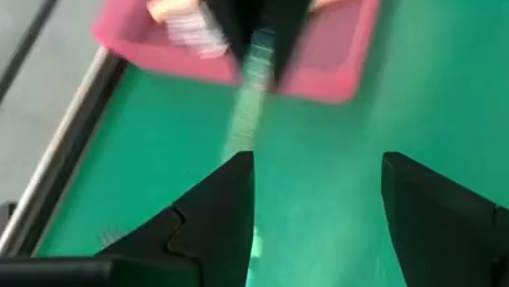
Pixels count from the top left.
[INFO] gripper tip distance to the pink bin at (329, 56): 29.4 cm.
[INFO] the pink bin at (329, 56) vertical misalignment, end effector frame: 4.6 cm down.
